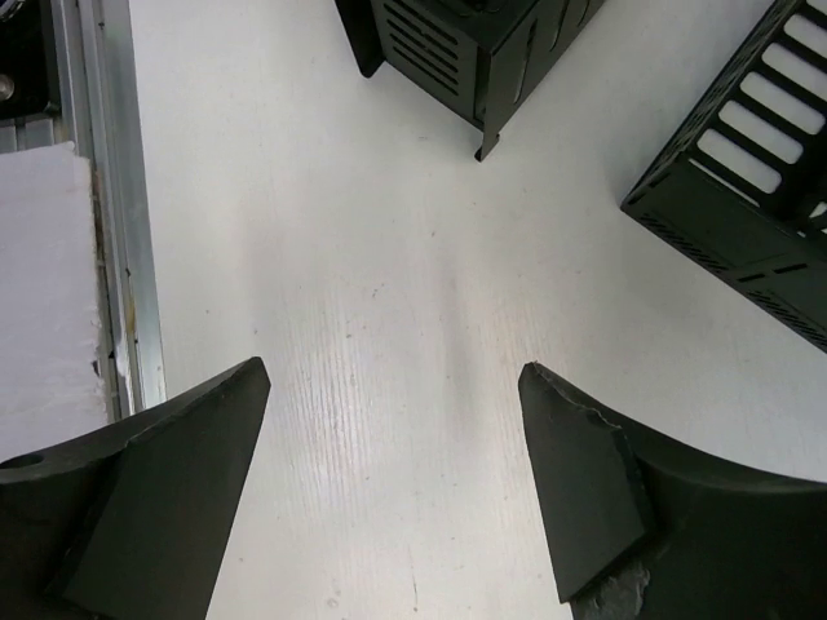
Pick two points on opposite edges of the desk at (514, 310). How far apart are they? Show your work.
Real size ~ 40.3 cm
Endpoints: (160, 310), (759, 310)
Size in the image = 759 - 160 = 599 px
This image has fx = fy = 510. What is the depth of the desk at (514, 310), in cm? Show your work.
Depth = focal length * real size / size in the image = 510 * 40.3 / 599 = 34.3 cm
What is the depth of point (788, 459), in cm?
31.6
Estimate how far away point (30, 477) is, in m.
0.063
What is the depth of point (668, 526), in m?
0.064
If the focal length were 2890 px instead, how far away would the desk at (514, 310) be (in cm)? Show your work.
Depth = focal length * real size / size in the image = 2890 * 40.3 / 599 = 194.4 cm
